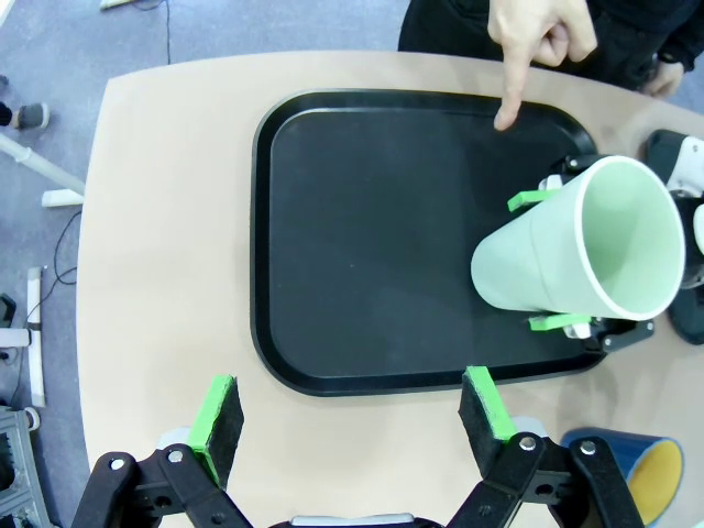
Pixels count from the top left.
The depth of point (286,26) minus the depth of point (618,227) comes out to 113.0 centimetres.
The distance from the camera to the tumbler at (573,257) is 17.4 centimetres.
The range from the camera to point (145,147) is 33.8 centimetres.
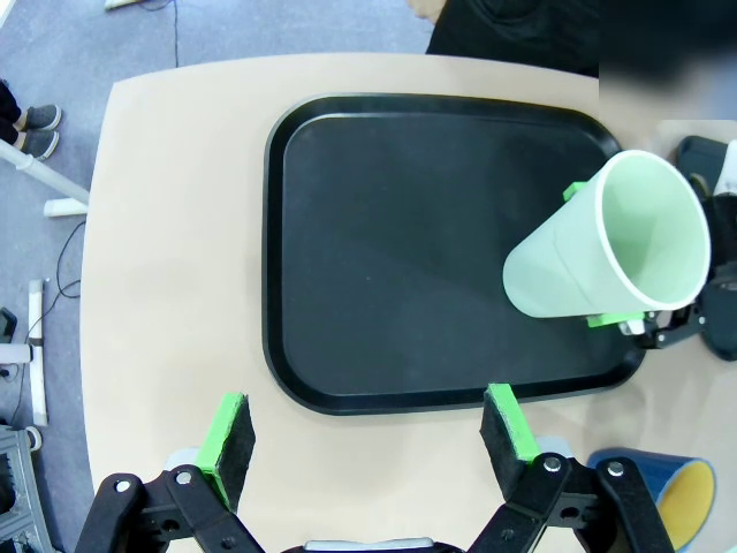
The depth of the mug at (689,502) minus the depth of the tumbler at (599,259) comes out to 5.0 centimetres.
The distance from the camera to point (612,467) is 8.9 centimetres.
The range from the camera to point (53,69) is 129.1 centimetres.
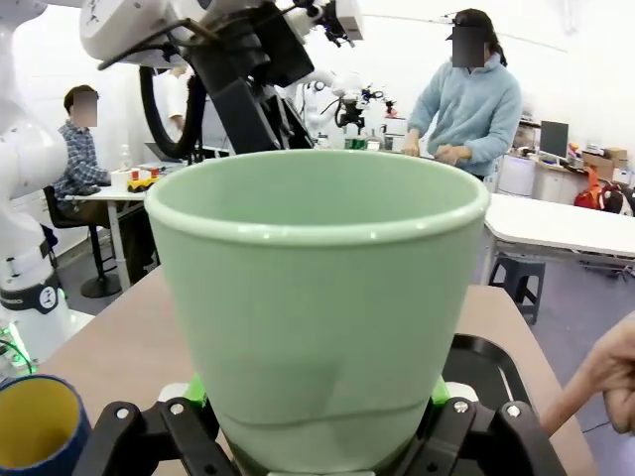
The depth of point (562,458) minus the depth of the tumbler at (318,297) comes out to 17.6 centimetres.
The distance from the camera to point (192,398) is 9.8 centimetres.
The range from the camera to point (200,270) is 6.1 centimetres.
